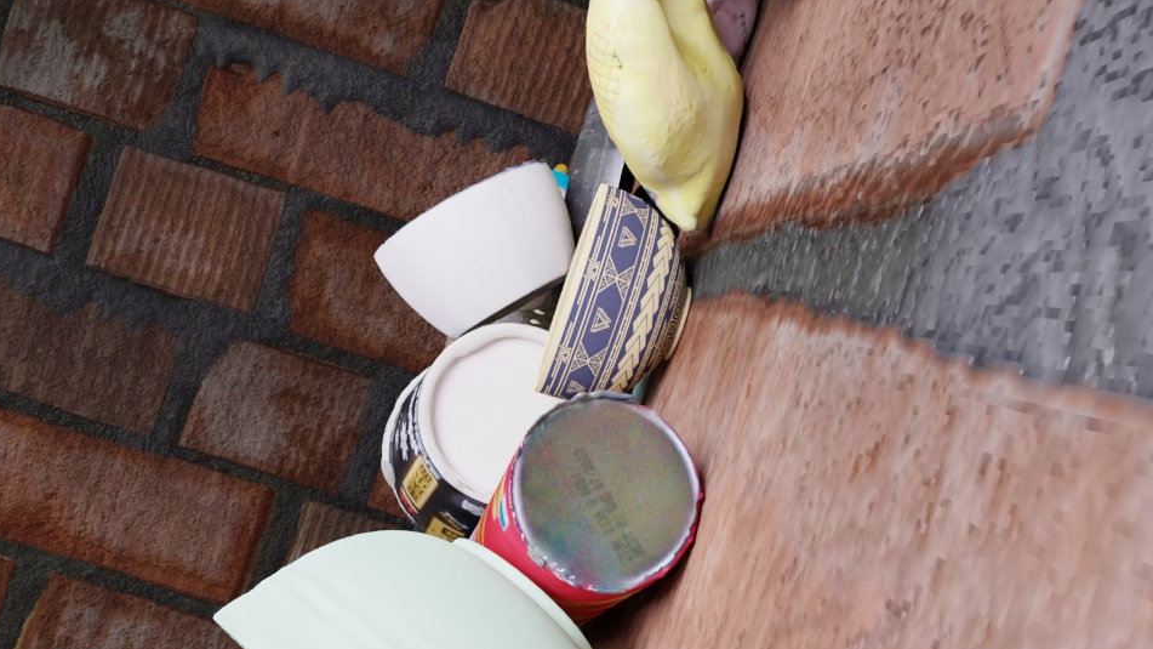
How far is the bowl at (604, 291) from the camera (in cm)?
57.5
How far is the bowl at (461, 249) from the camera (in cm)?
64.8
